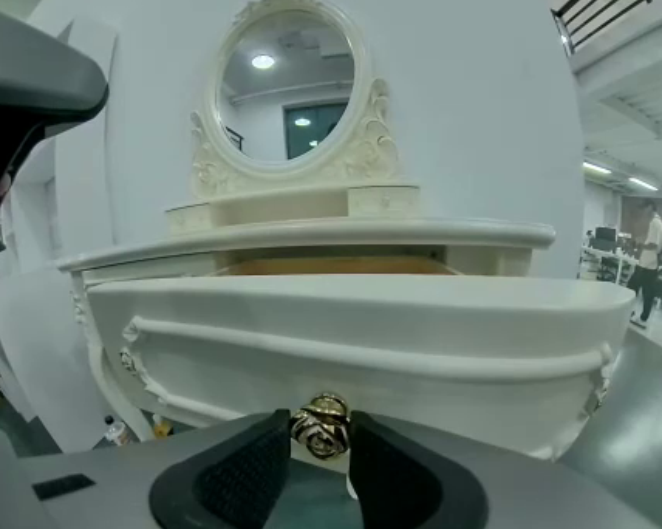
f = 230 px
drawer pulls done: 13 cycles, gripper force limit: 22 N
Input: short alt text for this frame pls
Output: Gripper at the knob of an open dresser drawer
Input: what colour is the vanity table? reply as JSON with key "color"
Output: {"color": "white"}
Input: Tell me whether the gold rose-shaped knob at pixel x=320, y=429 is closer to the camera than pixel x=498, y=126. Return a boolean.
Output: True
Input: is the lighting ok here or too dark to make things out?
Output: The lighting is fine, bright enough to see the furniture clearly.
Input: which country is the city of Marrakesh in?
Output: Morocco
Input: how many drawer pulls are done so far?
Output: 13 drawer pull cycles are done so far.
